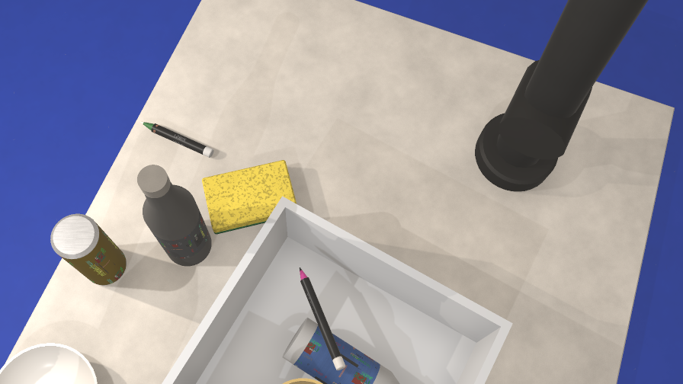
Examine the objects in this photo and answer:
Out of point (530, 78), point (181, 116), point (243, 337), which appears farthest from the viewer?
point (181, 116)

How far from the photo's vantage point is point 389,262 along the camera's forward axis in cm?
78.3

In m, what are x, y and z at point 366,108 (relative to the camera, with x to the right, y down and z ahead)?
(0.036, -0.120, 0.987)

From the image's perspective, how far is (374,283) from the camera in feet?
2.901

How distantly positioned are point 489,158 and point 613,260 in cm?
21.6

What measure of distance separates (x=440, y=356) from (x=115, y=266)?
16.58 inches

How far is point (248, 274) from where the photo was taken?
802 mm

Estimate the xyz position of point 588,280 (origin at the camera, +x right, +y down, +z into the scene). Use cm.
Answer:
(33.0, 11.7, 91.2)

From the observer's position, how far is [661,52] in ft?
6.276

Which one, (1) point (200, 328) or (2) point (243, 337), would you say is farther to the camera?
(2) point (243, 337)

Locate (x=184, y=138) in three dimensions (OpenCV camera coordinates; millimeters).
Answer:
(-217, -74, 943)

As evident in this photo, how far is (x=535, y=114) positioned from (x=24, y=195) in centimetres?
133.6

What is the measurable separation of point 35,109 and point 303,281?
4.048 feet

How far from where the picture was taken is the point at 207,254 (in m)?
0.896

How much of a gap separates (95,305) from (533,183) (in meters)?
0.594

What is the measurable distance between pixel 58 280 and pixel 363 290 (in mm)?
392

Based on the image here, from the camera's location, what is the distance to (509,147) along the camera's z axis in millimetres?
899

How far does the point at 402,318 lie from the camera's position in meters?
0.878

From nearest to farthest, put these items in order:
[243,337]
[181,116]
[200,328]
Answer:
1. [200,328]
2. [243,337]
3. [181,116]

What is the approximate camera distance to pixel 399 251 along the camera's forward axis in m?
0.913

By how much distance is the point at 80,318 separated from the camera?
86.1 cm

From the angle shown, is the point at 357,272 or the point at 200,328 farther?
the point at 357,272

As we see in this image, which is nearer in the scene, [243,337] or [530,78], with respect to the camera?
[530,78]
